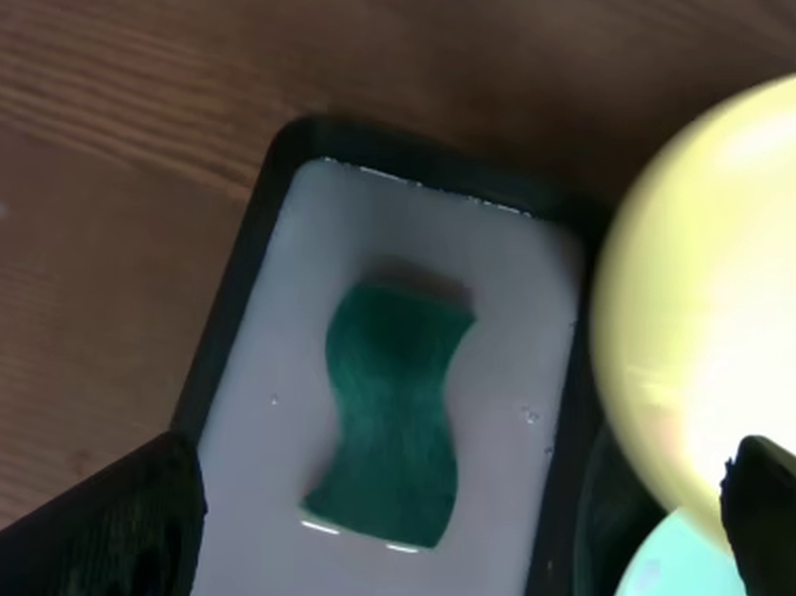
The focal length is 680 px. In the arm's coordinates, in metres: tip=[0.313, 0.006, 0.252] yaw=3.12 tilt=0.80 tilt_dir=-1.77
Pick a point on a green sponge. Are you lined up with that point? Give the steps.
Green sponge: at (384, 497)
Where the gripper would land if it went straight down: (373, 459)
Error right in the picture: about 0.005 m
Error up in the picture: about -0.016 m
Picture right, in the arm's axes = (cos(yaw), sin(yaw)) = (cos(3.12), sin(3.12)) = (-1.000, 0.022)
Picture up, in the arm's axes = (-sin(yaw), cos(yaw)) = (-0.022, -1.000)
Move = error right * picture right + error up * picture up = 0.005 * (-1.000, 0.022) + (-0.016) * (-0.022, -1.000) = (-0.005, 0.016) m
Goal = tip + move = (0.313, 0.006) + (-0.005, 0.016) = (0.308, 0.022) m
Length of the move = sqrt((-0.005)^2 + 0.016^2) = 0.017 m
Lined up (within 0.02 m)? 0.017 < 0.02, so yes
